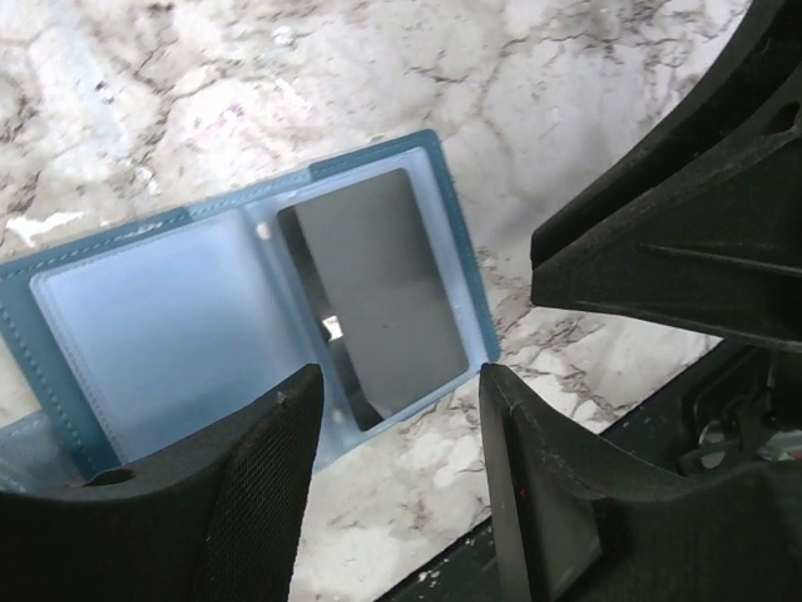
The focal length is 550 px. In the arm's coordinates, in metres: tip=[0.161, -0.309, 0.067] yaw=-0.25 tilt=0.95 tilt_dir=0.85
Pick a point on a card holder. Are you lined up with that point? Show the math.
Card holder: pixel (162, 316)
Spot straight below the gripper: (326, 352)
Offset right in the image ≈ -0.053 m
Offset up in the image ≈ 0.014 m
Image right, in the arm's axes = (cos(yaw), sin(yaw)) = (cos(-0.25), sin(-0.25)) = (0.969, -0.247)
Image up, in the arm's axes = (-sin(yaw), cos(yaw)) = (0.247, 0.969)
Move = offset right × image right + offset up × image up = -0.053 × (0.969, -0.247) + 0.014 × (0.247, 0.969) = (-0.048, 0.027) m
Target = tip + move = (0.161, -0.309) + (-0.048, 0.027) = (0.113, -0.282) m
Distance to move = √((-0.048)² + 0.027²) = 0.055 m
Lined up (within 0.02 m)? 0.055 ≥ 0.02, so no
